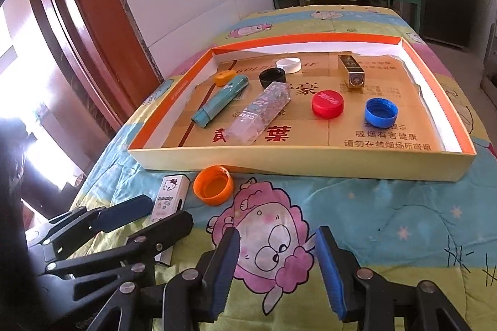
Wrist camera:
Operator: How much jaw opening does the orange bottle cap at 213,186 require, in metres? A rough figure will do.
Robot: approximately 0.03 meters
Operator: What is the distance between the camera and the orange bottle cap at 213,186, in metres? A rough figure will do.
Robot: approximately 0.17 meters
